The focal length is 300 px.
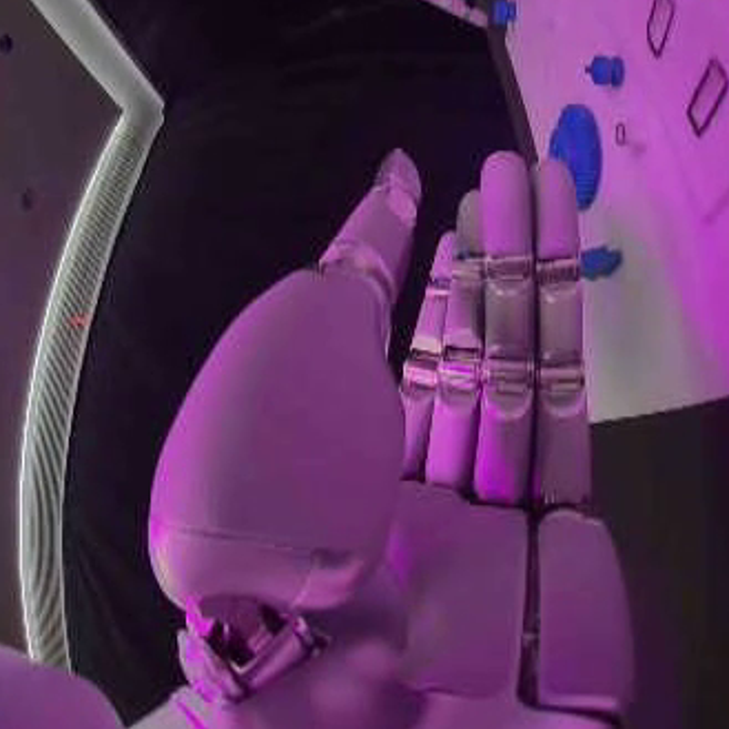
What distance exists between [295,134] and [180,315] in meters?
0.631

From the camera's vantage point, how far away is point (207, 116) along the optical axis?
1070 millimetres

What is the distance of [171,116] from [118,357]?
1.080m

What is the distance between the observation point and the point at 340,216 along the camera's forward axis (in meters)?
0.779

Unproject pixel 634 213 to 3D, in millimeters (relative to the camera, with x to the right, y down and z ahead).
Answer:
(150, -60, 116)

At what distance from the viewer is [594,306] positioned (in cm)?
18.3

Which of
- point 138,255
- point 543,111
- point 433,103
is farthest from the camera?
point 138,255

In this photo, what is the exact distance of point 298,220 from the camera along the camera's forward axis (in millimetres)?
817

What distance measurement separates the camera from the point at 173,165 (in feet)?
3.495

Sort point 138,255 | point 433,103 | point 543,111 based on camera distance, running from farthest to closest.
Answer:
point 138,255 > point 433,103 > point 543,111

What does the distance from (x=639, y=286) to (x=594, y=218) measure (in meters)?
0.062

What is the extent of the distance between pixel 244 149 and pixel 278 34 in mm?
520

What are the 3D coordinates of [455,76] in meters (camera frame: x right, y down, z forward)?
(0.294, -0.724, 0.743)

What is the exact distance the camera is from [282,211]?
2.753 feet

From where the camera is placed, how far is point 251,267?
2.732ft

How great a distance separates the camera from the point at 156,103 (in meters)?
1.163

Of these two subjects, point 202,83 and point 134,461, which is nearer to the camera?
point 134,461

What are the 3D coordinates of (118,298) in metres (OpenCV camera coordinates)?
(-1.025, -0.180, 0.990)

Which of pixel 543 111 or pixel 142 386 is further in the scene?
pixel 142 386

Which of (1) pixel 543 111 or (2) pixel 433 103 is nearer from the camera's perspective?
(1) pixel 543 111

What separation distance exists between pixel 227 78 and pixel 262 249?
3.103 ft

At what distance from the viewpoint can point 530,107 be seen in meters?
0.238

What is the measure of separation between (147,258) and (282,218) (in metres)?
0.643
